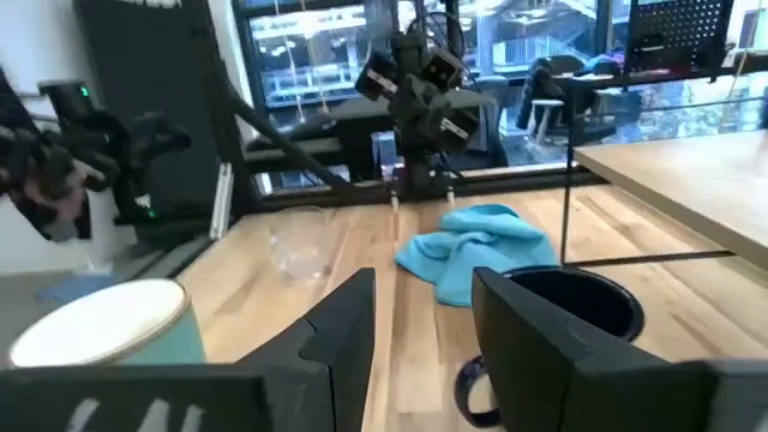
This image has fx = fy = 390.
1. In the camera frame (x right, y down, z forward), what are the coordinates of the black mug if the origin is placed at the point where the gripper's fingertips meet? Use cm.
13.5, 3.9, 18.2
